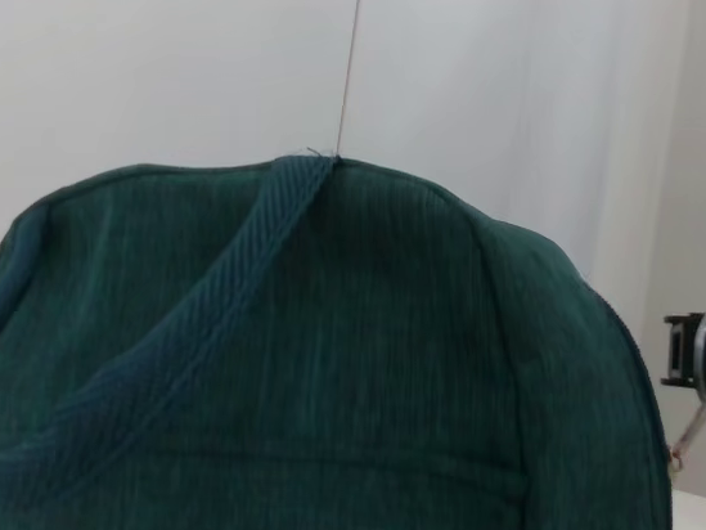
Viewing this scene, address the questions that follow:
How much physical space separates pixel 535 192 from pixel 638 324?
64.9cm

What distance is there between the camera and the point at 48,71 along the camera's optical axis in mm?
442

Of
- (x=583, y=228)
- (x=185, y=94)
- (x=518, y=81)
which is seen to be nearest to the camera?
(x=185, y=94)

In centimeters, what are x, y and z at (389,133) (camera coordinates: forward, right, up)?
(74.0, 3.4, 12.5)

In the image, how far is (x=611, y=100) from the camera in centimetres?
123.9

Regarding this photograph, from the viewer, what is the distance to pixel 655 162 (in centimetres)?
150.3

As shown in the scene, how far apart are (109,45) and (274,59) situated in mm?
152

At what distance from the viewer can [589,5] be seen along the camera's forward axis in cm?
111.0

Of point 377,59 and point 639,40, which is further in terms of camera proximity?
point 639,40

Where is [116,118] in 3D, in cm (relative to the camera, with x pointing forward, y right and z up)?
(48.4, -14.7, 9.1)

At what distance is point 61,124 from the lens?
45.3 centimetres

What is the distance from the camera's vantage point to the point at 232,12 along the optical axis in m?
0.552

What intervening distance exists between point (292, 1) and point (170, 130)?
6.25 inches

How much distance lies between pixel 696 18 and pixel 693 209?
36.9 centimetres

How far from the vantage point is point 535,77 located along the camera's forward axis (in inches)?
39.16

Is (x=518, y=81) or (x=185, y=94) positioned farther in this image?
(x=518, y=81)

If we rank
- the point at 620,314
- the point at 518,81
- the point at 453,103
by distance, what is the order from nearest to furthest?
the point at 453,103, the point at 518,81, the point at 620,314

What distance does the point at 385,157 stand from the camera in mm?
741

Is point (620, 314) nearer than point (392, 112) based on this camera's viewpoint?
No

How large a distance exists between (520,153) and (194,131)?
55.5 cm

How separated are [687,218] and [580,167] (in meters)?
0.492

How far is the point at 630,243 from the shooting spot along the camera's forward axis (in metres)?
1.447

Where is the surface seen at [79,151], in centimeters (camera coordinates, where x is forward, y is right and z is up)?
(46.6, -16.3, 6.8)
